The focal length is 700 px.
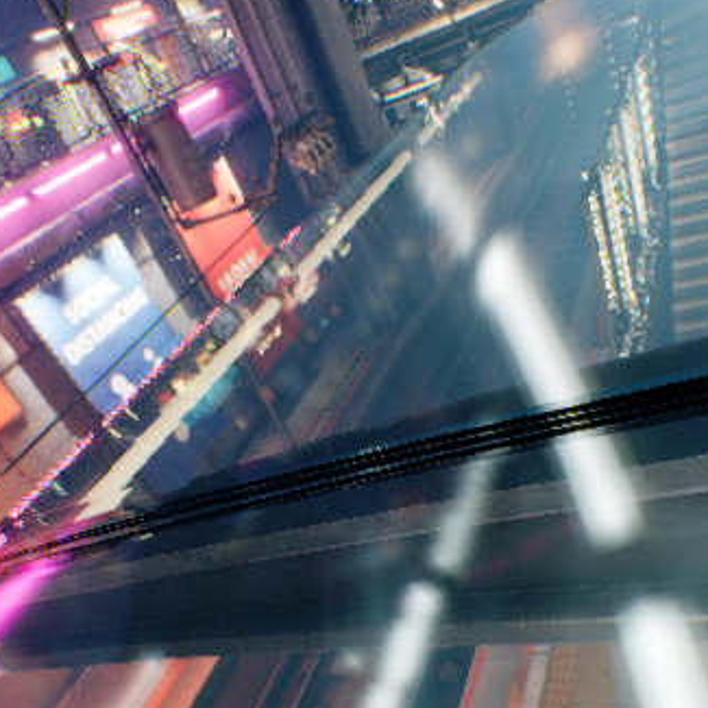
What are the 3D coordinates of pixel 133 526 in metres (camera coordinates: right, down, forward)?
(-0.52, 0.41, 1.62)

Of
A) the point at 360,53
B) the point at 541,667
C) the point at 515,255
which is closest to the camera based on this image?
the point at 541,667

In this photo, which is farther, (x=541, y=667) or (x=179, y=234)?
(x=179, y=234)

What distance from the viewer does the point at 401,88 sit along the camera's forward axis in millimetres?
22937

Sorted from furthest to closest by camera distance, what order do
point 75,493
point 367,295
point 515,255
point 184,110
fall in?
point 515,255 > point 367,295 > point 184,110 > point 75,493

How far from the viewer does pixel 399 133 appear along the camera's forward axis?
5.50 metres

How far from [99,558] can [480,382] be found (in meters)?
16.9

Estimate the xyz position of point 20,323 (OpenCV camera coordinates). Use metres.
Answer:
(-5.65, -0.40, 12.50)

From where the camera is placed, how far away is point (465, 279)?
2322 cm

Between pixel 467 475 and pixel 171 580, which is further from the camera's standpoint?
pixel 171 580

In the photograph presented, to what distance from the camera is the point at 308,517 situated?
1.20m

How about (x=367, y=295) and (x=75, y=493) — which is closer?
(x=75, y=493)

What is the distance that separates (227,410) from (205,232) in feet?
12.9

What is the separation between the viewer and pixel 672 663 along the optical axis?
25.3 feet

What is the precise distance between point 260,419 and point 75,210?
6.15m

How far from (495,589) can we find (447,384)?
55.1ft

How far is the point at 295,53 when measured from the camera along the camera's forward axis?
17.5 metres

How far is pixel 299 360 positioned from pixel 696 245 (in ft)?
33.7

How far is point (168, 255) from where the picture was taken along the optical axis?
1599 cm

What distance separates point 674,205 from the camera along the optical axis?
1376 cm

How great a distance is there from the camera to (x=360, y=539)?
3.74 feet

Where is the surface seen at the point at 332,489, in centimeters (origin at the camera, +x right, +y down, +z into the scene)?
(-4, 25, 124)

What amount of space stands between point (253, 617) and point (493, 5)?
19.9 metres
